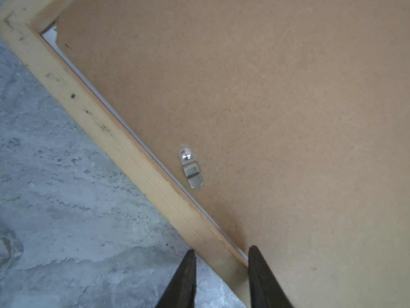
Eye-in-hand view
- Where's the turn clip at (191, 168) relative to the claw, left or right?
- left
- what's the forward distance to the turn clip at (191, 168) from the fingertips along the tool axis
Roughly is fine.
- 0.03 meters
